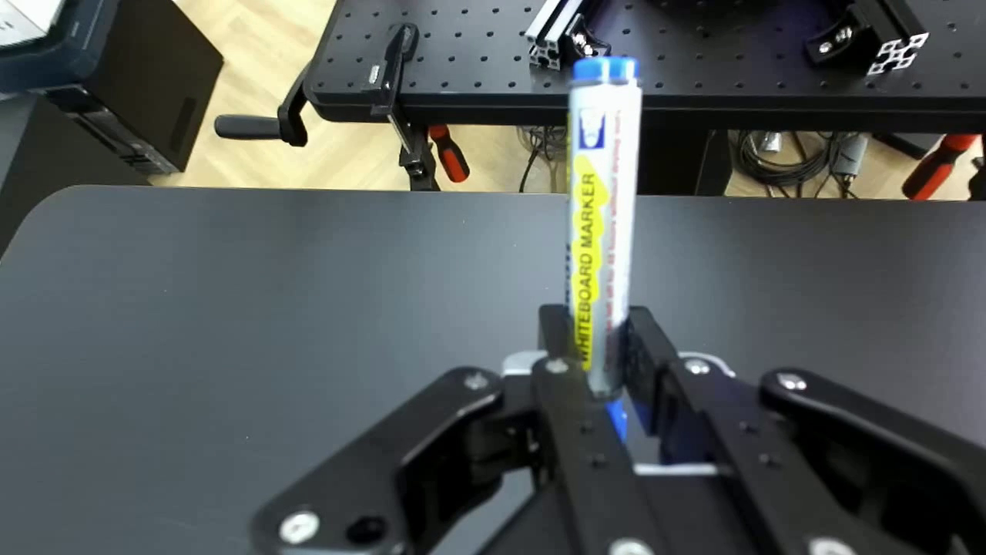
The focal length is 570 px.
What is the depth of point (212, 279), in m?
0.510
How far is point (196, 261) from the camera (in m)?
0.522
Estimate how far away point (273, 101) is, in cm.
165.6
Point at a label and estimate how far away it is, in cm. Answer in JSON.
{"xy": [587, 263], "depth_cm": 15.3}
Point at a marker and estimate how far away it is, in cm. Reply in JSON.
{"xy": [612, 224], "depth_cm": 14.8}
